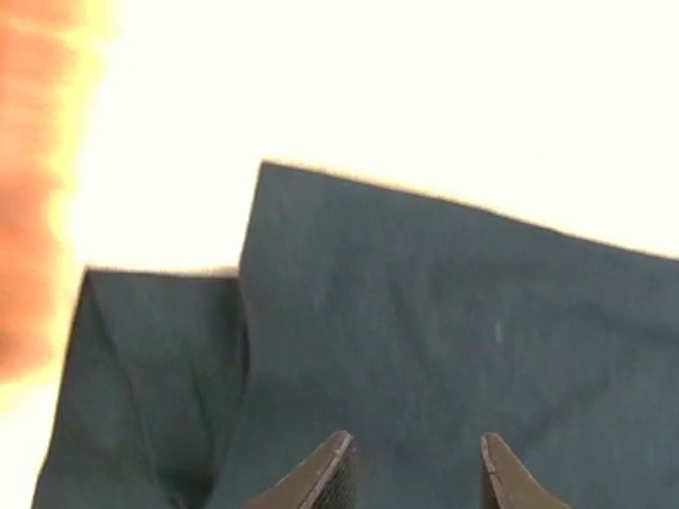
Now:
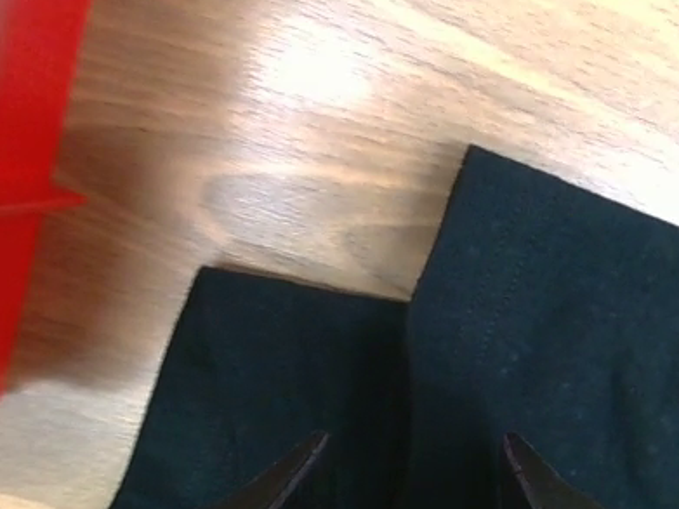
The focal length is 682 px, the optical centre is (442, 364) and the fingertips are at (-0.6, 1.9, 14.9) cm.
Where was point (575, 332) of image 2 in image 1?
[360, 271]
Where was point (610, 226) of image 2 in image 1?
[369, 199]
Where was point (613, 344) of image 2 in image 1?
[388, 275]
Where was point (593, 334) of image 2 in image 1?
[373, 270]
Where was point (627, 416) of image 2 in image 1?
[408, 320]
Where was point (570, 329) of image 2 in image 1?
[356, 269]
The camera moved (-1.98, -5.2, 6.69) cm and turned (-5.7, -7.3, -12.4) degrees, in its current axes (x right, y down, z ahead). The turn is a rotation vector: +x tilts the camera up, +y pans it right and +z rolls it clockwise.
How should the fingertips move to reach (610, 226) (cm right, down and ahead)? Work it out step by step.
Match in image 1: (369, 199)
Lens distortion: small
Corrected for the turn = (369, 199) rotated by (5.7, 7.3, 12.4) degrees = (500, 123)
Shift in x = 500 - 610 = -110 px
Pixels from centre = 500 - 442 = 58 px
Depth = (focal length × move right - pixels from centre × move ahead) / shift = (682 × (-1.98) - 58 × 6.69) / (-110) = (-1350.36 - 388.02) / (-110) = -1738.38 / (-110) = 15.8 cm
Right of the camera = (x - centre x) × depth / focal length = (610 - 442) × 15.8 / 682 = 3.9 cm
Down from the camera = (y - centre y) × depth / focal length = (226 - 364) × 15.8 / 682 = -3.2 cm
Offset = (right, down, depth) - fingertips = (3.9, -3.2, 15.8) - (-0.6, 1.9, 14.9) = (4.5, -5.1, 0.9) cm
If I closed now, would that point be between the fingertips? no
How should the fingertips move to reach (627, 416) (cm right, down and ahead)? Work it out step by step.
Match in image 1: (408, 320)
Lens distortion: small
Corrected for the turn = (408, 320) rotated by (5.7, 7.3, 12.4) degrees = (512, 254)
Shift in y = 254 - 416 = -162 px
Pixels from centre = 254 - 364 = -110 px
Depth = (focal length × move down - pixels from centre × move ahead) / shift = (682 × (-5.2) - (-110) × 6.69) / (-162) = (-3546.4 - (-735.9)) / (-162) = -2810.5 / (-162) = 17.3 cm
Right of the camera = (x - centre x) × depth / focal length = (627 - 442) × 17.3 / 682 = 4.7 cm
Down from the camera = (y - centre y) × depth / focal length = (416 - 364) × 17.3 / 682 = 1.3 cm
Offset = (right, down, depth) - fingertips = (4.7, 1.3, 17.3) - (-0.6, 1.9, 14.9) = (5.3, -0.6, 2.4) cm
If I closed now, would that point be between the fingertips? no
